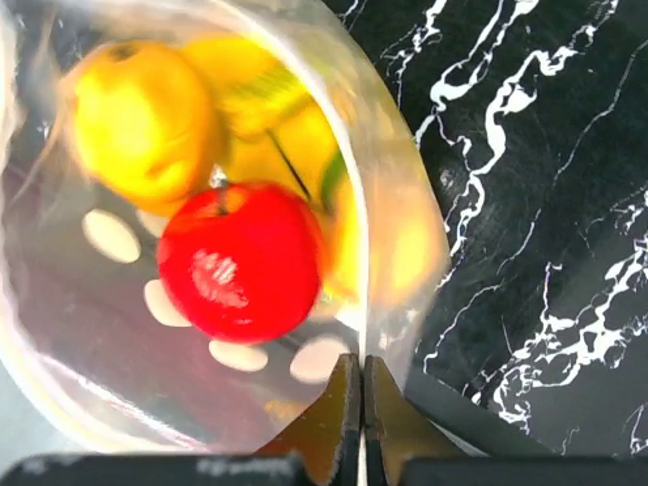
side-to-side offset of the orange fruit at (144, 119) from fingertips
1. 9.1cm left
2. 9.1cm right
1
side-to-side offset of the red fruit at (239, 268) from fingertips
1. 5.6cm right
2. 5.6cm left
2
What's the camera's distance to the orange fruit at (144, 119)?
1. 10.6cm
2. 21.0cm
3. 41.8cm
2
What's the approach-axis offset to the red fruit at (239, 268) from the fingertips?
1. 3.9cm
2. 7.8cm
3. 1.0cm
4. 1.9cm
2
